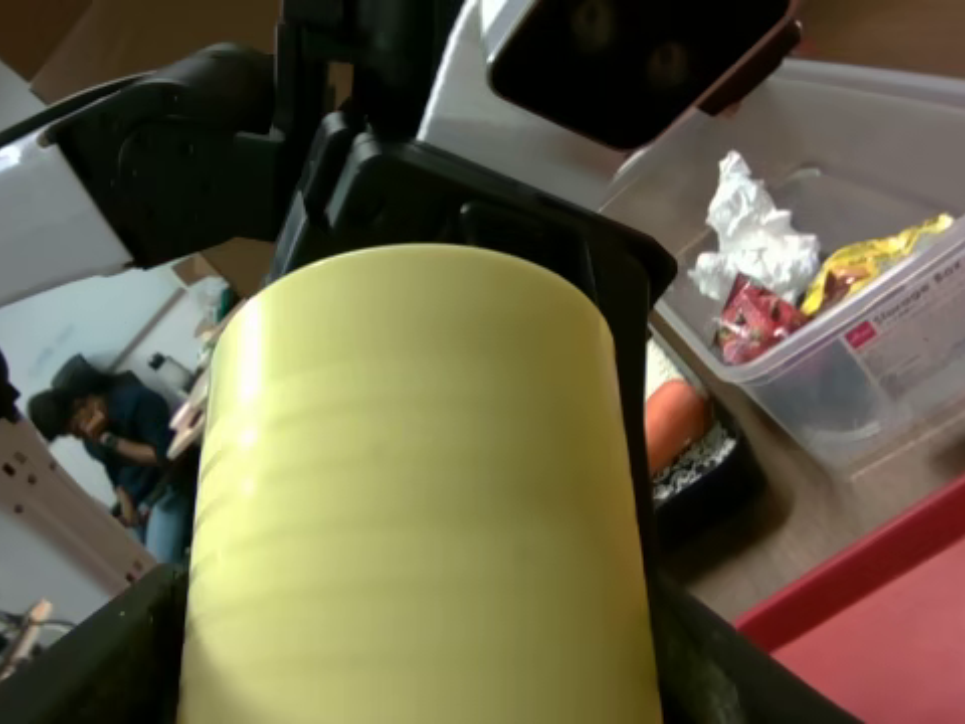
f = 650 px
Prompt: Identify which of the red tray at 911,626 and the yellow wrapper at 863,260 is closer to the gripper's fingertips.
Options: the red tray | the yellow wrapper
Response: the red tray

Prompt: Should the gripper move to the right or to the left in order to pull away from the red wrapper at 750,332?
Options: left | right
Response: left

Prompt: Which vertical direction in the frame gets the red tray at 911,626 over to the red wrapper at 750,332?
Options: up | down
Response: up

